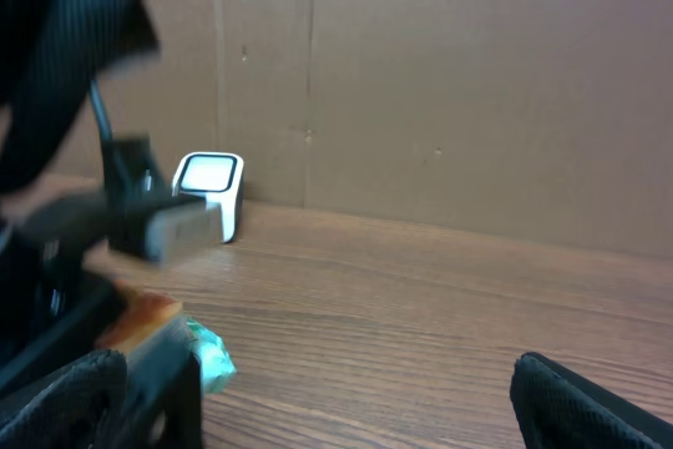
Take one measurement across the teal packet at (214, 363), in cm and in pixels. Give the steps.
Actual size: about 3.3 cm
Opposite edges: (206, 328), (221, 389)
Size in pixels = sqrt((221 - 206)^2 + (389 - 328)^2) = 63 px
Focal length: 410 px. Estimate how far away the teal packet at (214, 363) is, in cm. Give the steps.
Distance from the camera = focal length * actual size / size in pixels = 410 * 3.3 / 63 = 21.5 cm
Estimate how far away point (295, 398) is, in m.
0.315
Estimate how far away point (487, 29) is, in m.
0.501
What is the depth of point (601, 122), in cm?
51.3
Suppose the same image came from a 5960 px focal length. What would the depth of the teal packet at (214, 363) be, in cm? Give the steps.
Distance from the camera = focal length * actual size / size in pixels = 5960 * 3.3 / 63 = 312.2 cm
